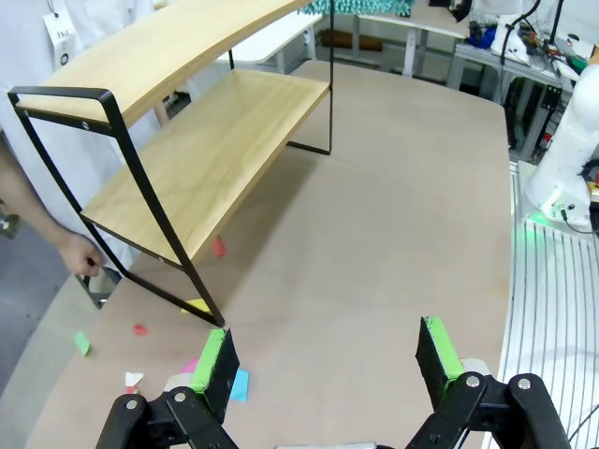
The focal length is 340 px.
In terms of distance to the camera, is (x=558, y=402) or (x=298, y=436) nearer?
(x=298, y=436)

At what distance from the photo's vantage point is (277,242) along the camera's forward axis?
1.807ft

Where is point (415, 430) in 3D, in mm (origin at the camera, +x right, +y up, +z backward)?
(141, -255, -363)

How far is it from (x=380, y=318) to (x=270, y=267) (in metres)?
0.18

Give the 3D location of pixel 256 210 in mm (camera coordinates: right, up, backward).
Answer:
(-82, 34, -595)

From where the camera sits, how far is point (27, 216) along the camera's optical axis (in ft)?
1.70

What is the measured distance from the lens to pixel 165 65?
0.784ft

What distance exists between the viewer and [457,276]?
1.629 ft

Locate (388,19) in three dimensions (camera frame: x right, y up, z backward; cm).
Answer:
(46.7, 115.7, -157.5)

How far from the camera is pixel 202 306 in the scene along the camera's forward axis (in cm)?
48.0

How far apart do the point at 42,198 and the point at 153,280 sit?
0.31m

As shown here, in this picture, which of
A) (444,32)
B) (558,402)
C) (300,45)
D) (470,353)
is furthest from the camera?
(300,45)

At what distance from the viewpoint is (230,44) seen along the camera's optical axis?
0.901ft

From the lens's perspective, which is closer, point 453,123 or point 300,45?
point 453,123

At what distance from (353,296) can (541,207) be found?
61.6cm

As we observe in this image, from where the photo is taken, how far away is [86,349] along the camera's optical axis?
0.43 meters

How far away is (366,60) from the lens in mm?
3003

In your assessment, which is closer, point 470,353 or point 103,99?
point 103,99

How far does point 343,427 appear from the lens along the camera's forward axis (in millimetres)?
373

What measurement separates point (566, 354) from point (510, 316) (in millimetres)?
164

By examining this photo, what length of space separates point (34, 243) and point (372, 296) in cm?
216.3

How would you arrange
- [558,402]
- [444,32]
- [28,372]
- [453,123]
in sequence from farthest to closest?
[444,32], [28,372], [453,123], [558,402]

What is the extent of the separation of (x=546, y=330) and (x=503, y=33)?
1.60m
